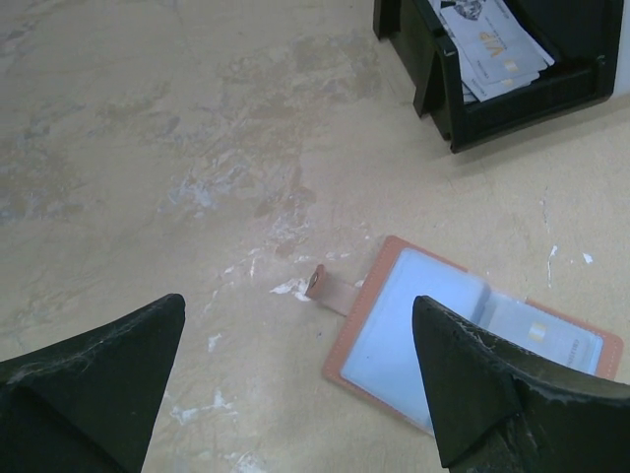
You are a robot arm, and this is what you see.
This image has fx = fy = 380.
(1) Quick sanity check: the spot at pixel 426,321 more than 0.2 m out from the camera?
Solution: no
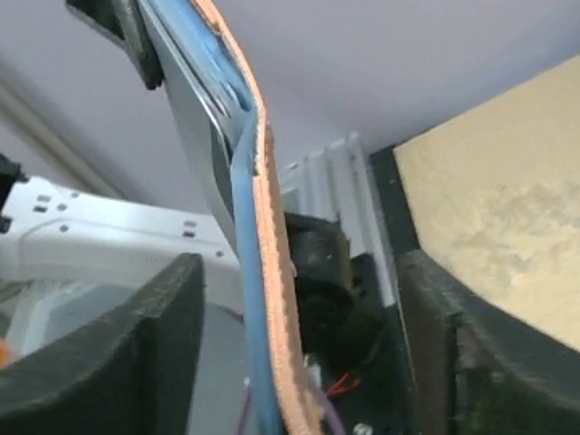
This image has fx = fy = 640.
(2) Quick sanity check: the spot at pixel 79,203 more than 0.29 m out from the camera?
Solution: yes
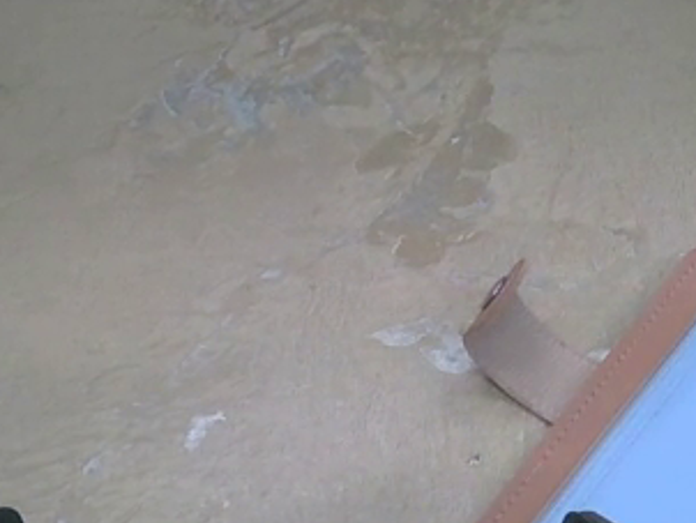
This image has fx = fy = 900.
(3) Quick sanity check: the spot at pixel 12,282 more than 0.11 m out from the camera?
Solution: yes
